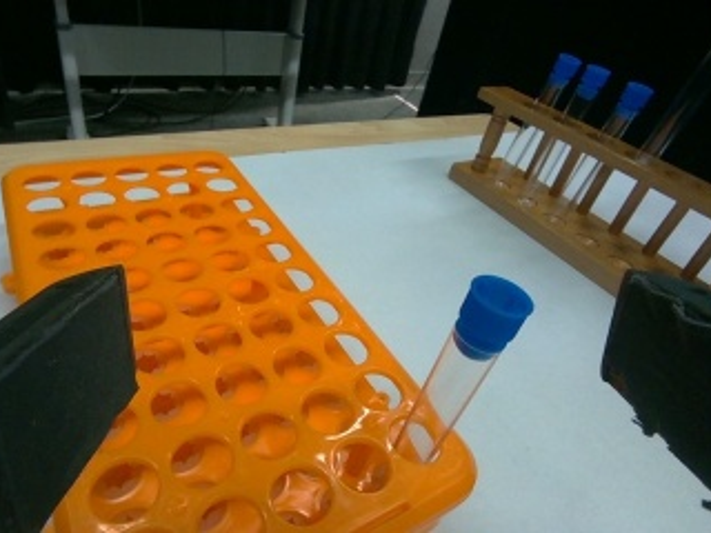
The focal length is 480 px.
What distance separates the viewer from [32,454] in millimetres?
58

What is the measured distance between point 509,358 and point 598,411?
0.168 feet

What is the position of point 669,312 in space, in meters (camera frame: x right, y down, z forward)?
(0.047, 0.007, 0.076)

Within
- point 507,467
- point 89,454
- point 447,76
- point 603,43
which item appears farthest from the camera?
point 447,76

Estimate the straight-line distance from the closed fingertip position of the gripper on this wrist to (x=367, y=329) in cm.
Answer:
9.3

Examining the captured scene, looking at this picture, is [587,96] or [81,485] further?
[587,96]

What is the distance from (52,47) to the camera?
69.45 inches

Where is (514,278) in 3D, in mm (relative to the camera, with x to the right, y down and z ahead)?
(111, 9, 349)

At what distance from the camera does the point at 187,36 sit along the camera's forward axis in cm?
155.1

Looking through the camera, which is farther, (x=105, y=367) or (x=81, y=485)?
(x=81, y=485)

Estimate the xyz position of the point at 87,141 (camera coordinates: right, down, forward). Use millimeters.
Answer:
(-242, -114, 419)

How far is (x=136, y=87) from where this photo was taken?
198.3 centimetres

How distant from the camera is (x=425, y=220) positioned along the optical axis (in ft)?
1.268

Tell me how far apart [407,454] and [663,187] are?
0.865 feet

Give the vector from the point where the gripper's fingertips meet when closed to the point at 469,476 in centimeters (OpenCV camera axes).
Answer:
(3.6, 6.2, 4.8)

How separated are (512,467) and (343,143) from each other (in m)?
0.386

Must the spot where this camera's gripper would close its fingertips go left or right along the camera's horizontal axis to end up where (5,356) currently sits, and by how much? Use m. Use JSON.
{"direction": "left", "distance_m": 0.043}

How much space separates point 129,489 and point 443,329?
0.196m

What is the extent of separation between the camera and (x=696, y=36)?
0.946 m

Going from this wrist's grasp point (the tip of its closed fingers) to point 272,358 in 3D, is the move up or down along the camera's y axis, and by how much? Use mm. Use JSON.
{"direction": "down", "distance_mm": 27}

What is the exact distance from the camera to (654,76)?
3.320ft

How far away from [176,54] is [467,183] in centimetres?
147.4

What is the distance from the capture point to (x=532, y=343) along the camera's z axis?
0.976 ft

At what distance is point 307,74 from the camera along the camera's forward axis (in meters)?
2.360

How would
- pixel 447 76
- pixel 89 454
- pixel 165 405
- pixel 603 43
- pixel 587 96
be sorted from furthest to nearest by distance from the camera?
pixel 447 76, pixel 603 43, pixel 587 96, pixel 165 405, pixel 89 454

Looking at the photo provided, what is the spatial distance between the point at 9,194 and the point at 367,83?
2579 millimetres

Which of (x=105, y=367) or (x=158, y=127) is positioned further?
(x=158, y=127)
